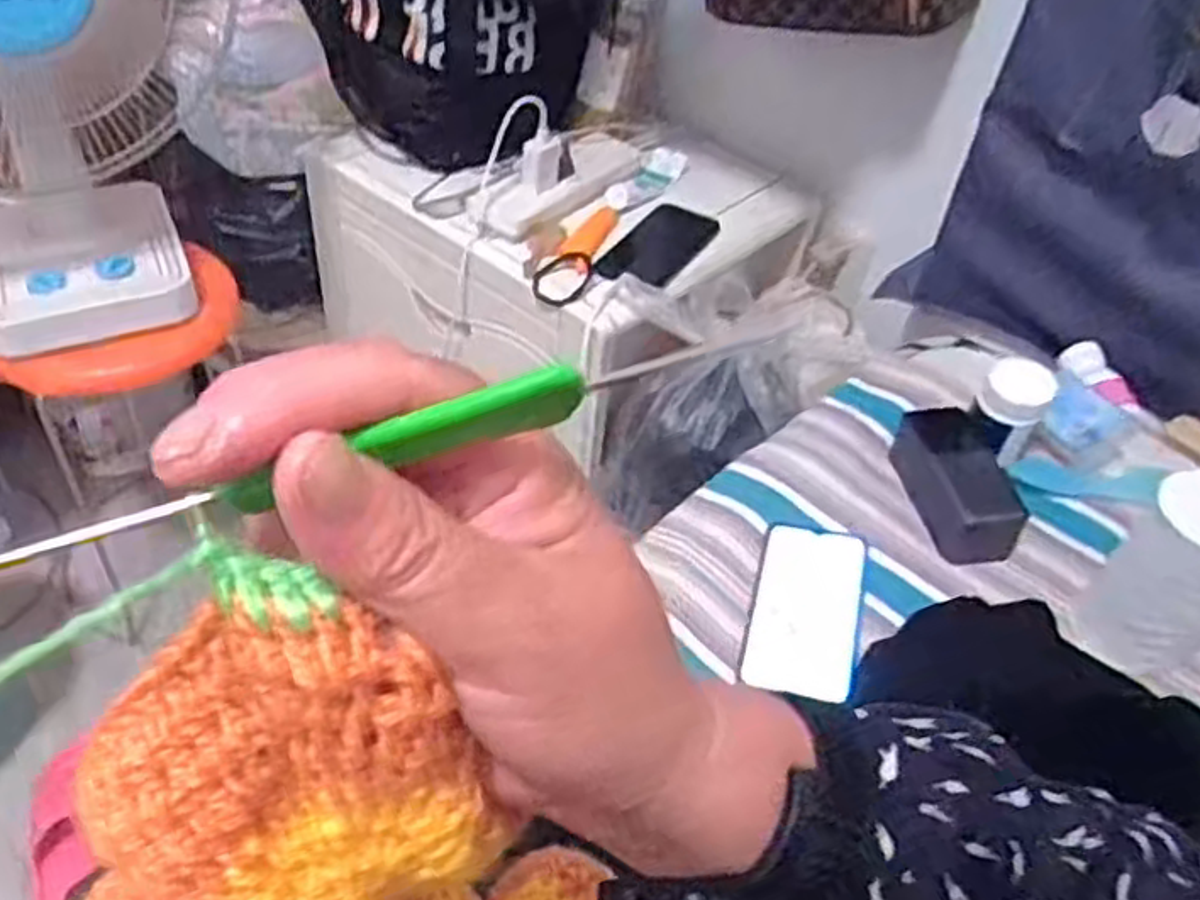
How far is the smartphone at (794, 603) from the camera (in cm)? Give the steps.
Edge pixels: (825, 532), (794, 694)
True size across the view ≈ 12.3 cm
Size in the image = √((825 - 794)² + (694 - 532)²) = 165 px
Focal length ≈ 1010 px
Depth = focal length · true size / size in the image = 1010 · 12.3 / 165 = 75.3 cm
